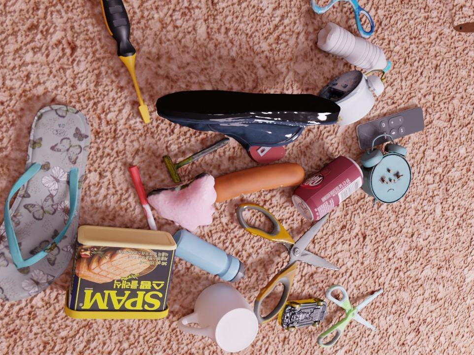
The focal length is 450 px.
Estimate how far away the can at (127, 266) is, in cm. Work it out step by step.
Edge pixels: (72, 270), (172, 270)
True size ~ 13.8 cm
Size in pixels = 172 - 72 = 100 px
Depth = focal length * true size / size in pixels = 450 * 13.8 / 100 = 62.1 cm
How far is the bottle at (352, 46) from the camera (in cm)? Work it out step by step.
Edge pixels: (318, 33), (387, 70)
True size ~ 12.9 cm
Size in pixels = sqrt((387 - 318)**2 + (70 - 33)**2) = 78 px
Depth = focal length * true size / size in pixels = 450 * 12.9 / 78 = 74.4 cm
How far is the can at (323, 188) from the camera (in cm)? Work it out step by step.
Edge pixels: (297, 210), (358, 165)
True size ~ 12.5 cm
Size in pixels = sqrt((358 - 297)**2 + (210 - 165)**2) = 76 px
Depth = focal length * true size / size in pixels = 450 * 12.5 / 76 = 74.0 cm
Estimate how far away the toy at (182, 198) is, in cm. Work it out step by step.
Edge pixels: (148, 202), (214, 179)
True size ~ 10.2 cm
Size in pixels = sqrt((214 - 148)**2 + (202 - 179)**2) = 70 px
Depth = focal length * true size / size in pixels = 450 * 10.2 / 70 = 65.6 cm
